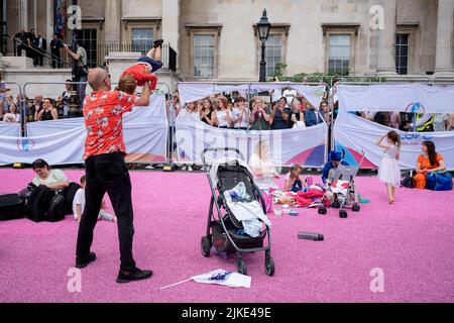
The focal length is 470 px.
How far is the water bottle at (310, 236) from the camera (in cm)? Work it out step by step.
Edge pixels: (297, 234), (324, 237)
True size ≈ 38.9 cm
Size in the image = √((324 - 297)² + (237 - 234)²) = 27 px
Depth = focal length × true size / size in the image = 470 × 38.9 / 27 = 677.1 cm
